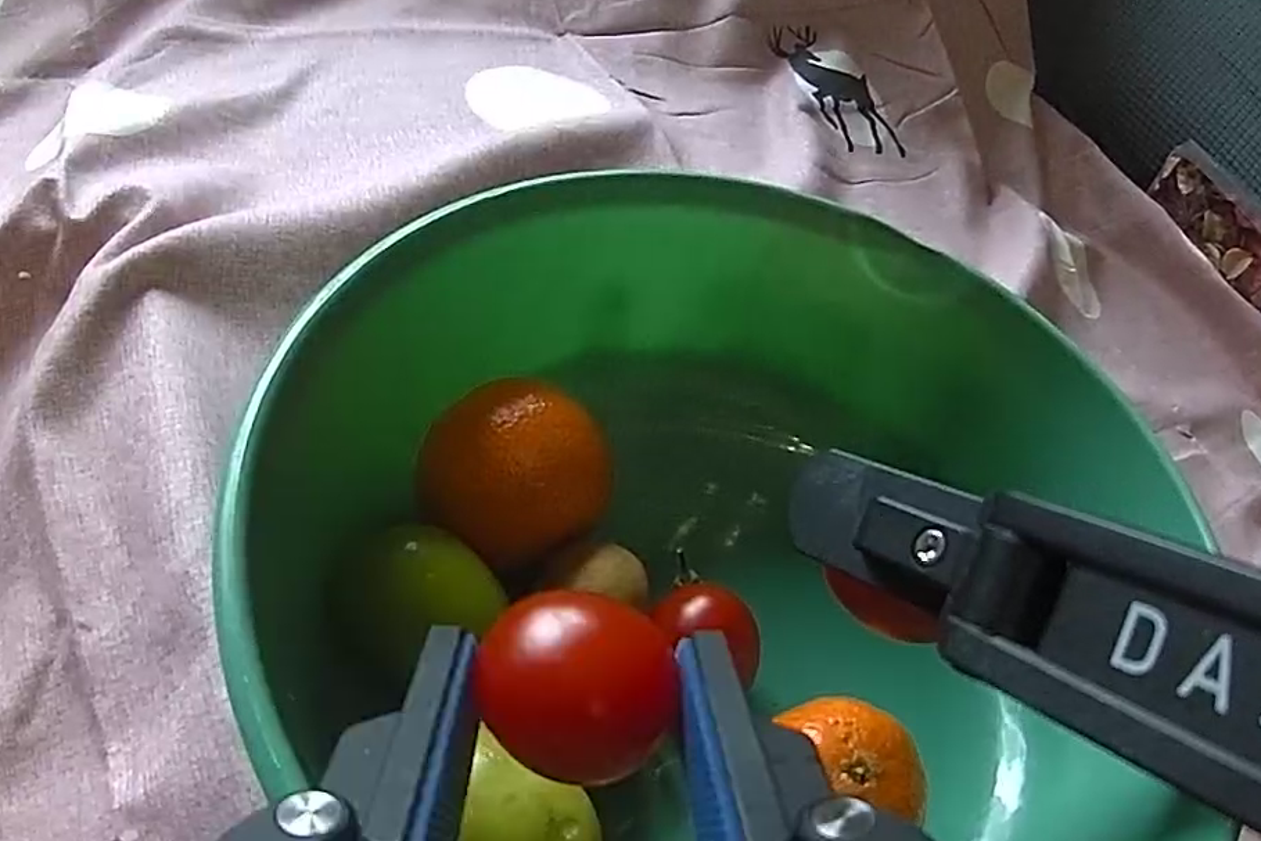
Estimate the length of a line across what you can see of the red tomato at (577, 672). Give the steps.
True span ~ 2.7 cm
Edges: (567, 783), (585, 591)
Span in pixels = sqrt((585 - 567)**2 + (783 - 591)**2) = 193 px
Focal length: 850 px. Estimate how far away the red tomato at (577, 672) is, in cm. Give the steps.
Distance = focal length * true span / span in pixels = 850 * 2.7 / 193 = 11.9 cm
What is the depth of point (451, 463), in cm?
18.8
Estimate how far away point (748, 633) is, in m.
0.184
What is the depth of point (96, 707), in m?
0.149
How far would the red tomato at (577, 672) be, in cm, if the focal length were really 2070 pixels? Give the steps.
Distance = focal length * true span / span in pixels = 2070 * 2.7 / 193 = 29.0 cm
